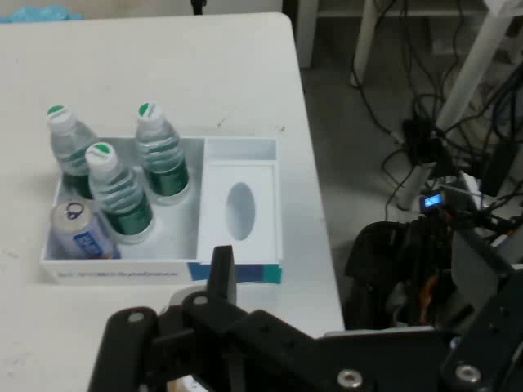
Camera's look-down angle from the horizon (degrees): 59
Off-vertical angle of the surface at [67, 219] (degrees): 87
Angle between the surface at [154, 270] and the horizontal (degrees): 89
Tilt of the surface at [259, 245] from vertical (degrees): 86
